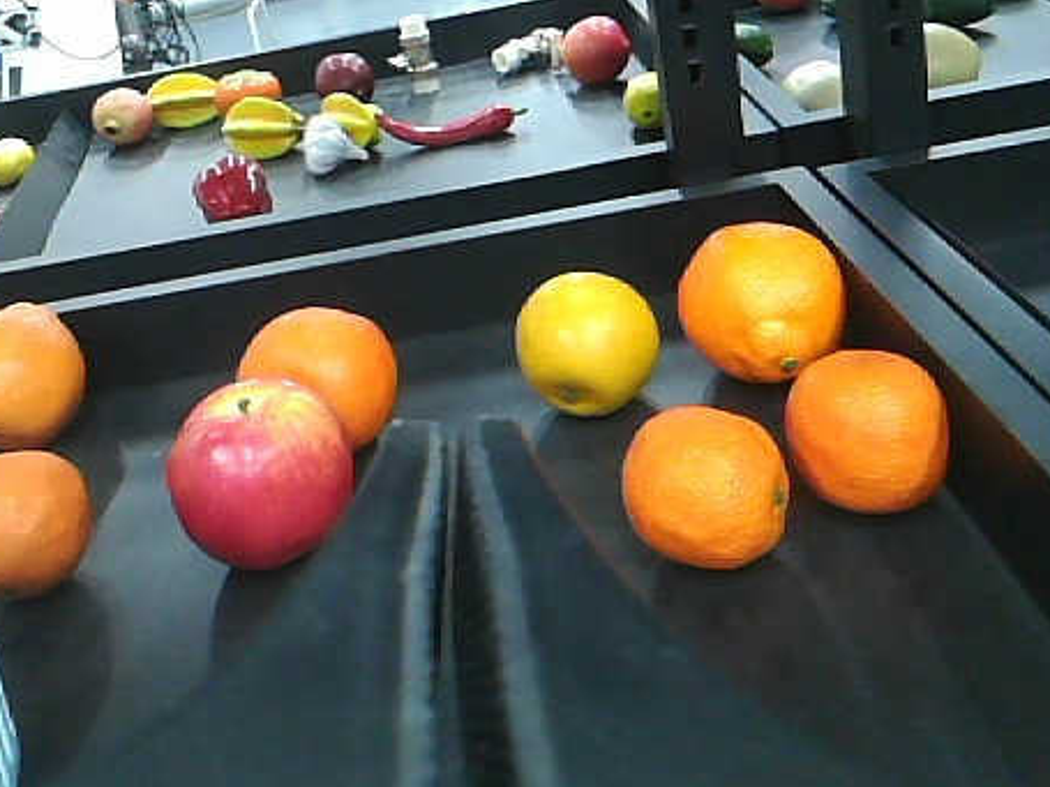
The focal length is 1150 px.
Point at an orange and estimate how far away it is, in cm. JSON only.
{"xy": [705, 485], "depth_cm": 51.2}
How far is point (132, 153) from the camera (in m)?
1.491
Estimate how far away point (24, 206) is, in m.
1.240
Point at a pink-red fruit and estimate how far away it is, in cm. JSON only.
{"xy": [257, 471], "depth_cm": 57.5}
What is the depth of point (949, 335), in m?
0.567
